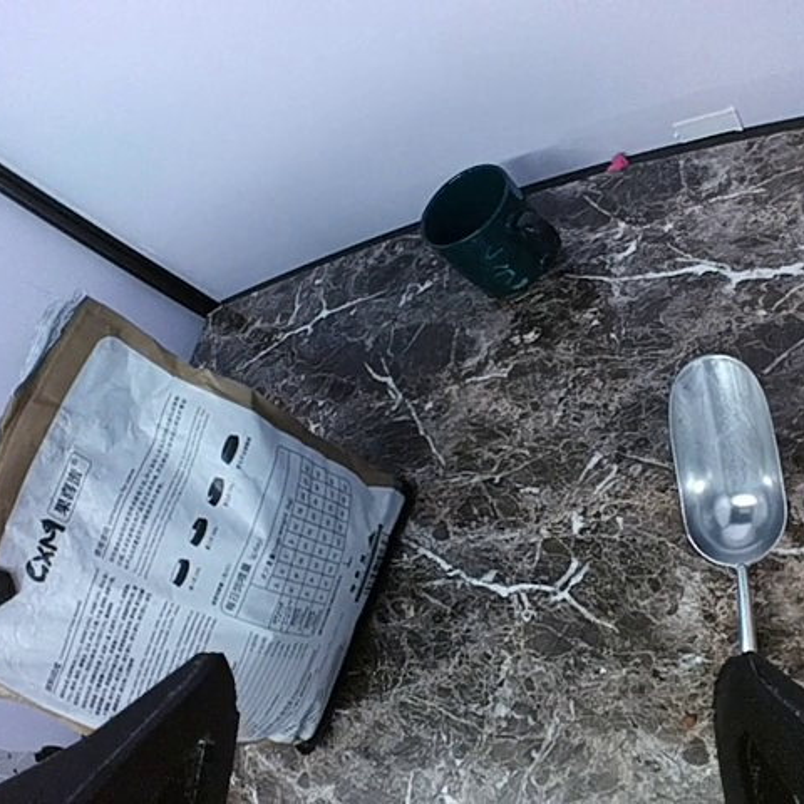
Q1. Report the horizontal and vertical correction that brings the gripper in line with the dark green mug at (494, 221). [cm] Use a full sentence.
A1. You point straight at the dark green mug at (494, 221) after moving 1.4 centimetres right and 2.9 centimetres up.

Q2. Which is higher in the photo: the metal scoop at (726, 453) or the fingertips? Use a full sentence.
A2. In the photo, the metal scoop at (726, 453) appears higher than the fingertips.

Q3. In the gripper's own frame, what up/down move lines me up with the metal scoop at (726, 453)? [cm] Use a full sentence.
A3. In the tool frame, the vertical correction needed to align with the metal scoop at (726, 453) is 5.9 centimetres down.

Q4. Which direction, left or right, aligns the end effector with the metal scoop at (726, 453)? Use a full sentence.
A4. The metal scoop at (726, 453) lies to the gripper's right.

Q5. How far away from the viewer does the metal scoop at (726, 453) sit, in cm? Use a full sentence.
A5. The metal scoop at (726, 453) is at a depth of 28.4 centimetres.

